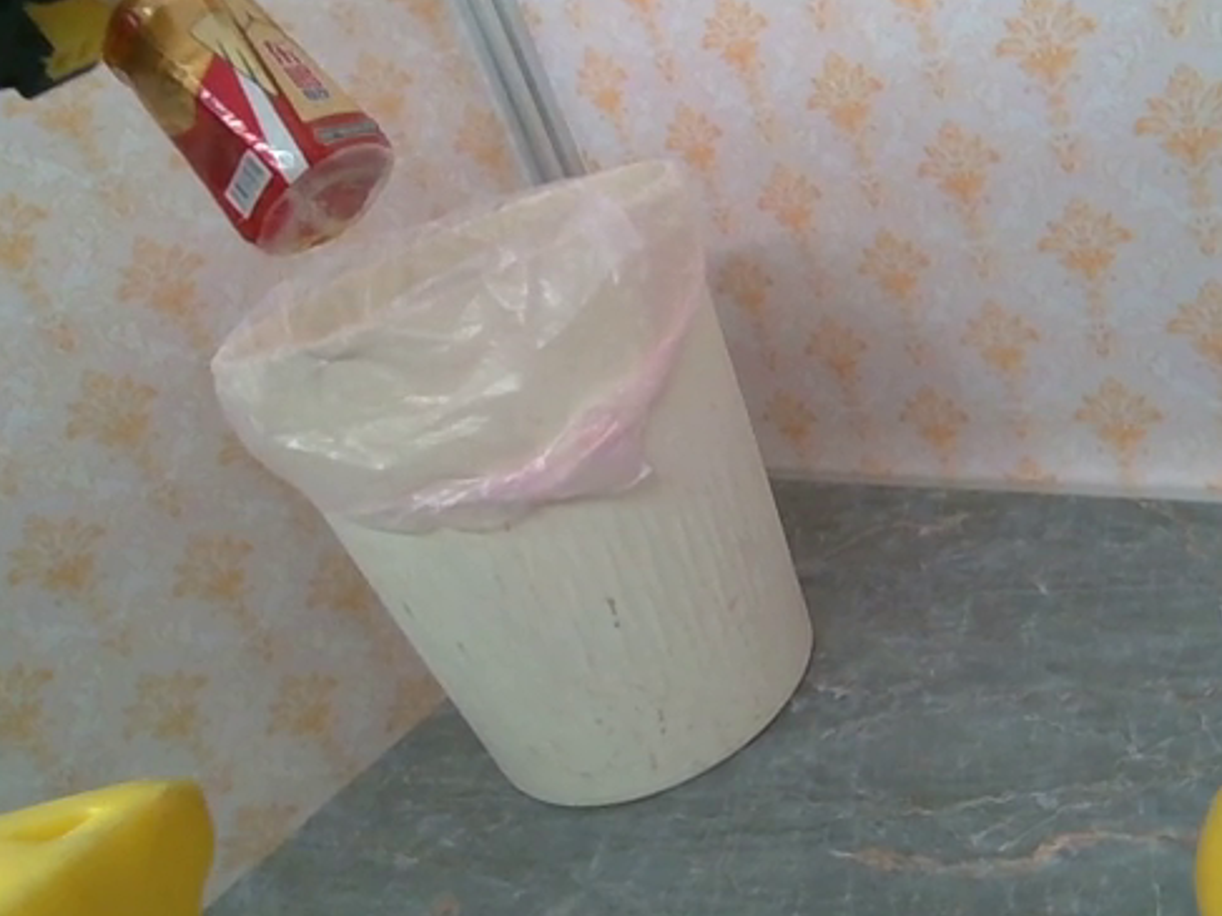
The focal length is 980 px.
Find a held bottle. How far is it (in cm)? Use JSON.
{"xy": [244, 99], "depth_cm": 33.9}
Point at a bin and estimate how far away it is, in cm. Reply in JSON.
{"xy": [583, 608], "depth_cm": 48.2}
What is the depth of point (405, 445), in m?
0.426
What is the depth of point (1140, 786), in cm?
43.3
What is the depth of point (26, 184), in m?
0.586
